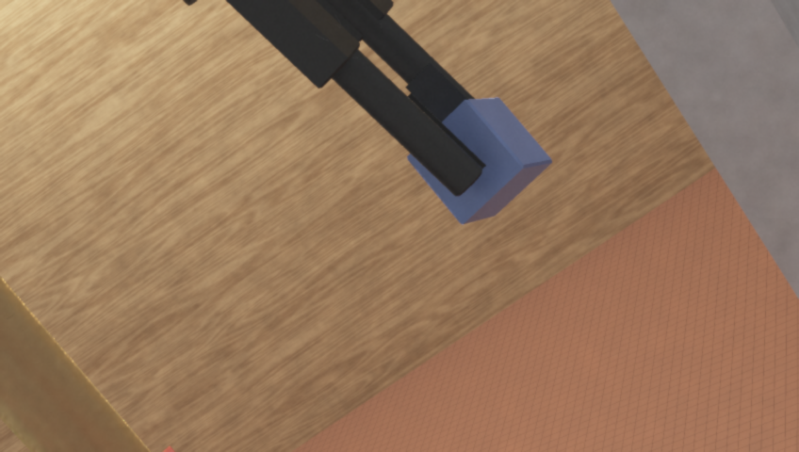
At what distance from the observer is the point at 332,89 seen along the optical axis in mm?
3507

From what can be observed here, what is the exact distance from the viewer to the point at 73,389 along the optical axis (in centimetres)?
112.1

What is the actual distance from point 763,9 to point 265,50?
1.60 m

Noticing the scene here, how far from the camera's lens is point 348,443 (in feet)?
11.91

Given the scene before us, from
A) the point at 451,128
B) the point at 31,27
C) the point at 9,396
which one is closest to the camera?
the point at 451,128

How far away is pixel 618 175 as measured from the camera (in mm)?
3650

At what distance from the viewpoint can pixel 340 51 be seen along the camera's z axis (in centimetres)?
58.6

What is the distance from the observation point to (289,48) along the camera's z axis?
589 millimetres

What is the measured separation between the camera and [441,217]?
3634 mm

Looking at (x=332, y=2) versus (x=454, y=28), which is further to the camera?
(x=454, y=28)

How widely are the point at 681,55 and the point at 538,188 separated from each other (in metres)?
1.52

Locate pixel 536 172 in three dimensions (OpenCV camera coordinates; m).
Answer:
(0.057, -0.022, 0.644)

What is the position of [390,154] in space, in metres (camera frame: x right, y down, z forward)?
(-0.021, -0.165, 3.572)

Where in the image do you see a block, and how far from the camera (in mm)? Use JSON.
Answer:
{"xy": [498, 154], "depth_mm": 619}

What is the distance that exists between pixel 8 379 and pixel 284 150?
97.08 inches

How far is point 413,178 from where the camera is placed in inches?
141.57

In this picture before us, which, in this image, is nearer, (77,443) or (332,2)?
(332,2)

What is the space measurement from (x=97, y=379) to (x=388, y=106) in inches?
125.04
